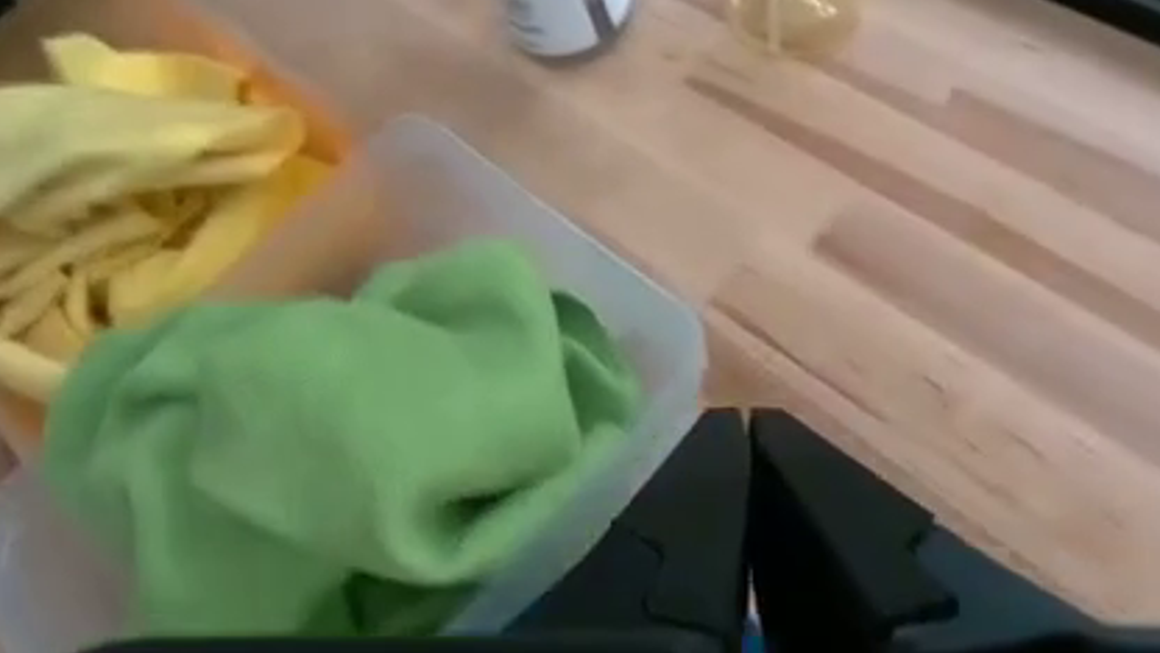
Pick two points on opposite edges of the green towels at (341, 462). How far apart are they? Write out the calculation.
Real size ≈ 20.7 cm
Endpoints: (79, 522), (636, 395)
Size in pixels = √((636 − 79)² + (522 − 395)²) = 571 px
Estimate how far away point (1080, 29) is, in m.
0.440
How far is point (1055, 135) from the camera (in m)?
0.417
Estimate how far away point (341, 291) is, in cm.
45.1
